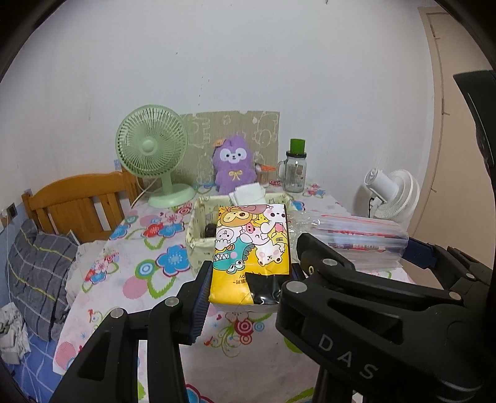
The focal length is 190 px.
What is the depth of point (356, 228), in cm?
11.9
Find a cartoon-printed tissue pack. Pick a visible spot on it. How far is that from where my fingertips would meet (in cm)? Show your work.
Where the fingertips would meet: at (249, 266), depth ≈ 13.1 cm
Cartoon-printed tissue pack: at (251, 245), depth ≈ 11.5 cm
Ahead = object depth - fingertip depth = 11.5 - 13.1 = -1.6 cm
Right of the fingertips ≈ 0.1 cm
Down from the fingertips ≈ -1.8 cm
Straight-line distance = √(ahead² + right² + down²) = √((-1.6)² + 0.1² + (-1.8)²) = 2.4 cm
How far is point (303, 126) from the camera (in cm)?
68.5
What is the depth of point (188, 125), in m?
0.624
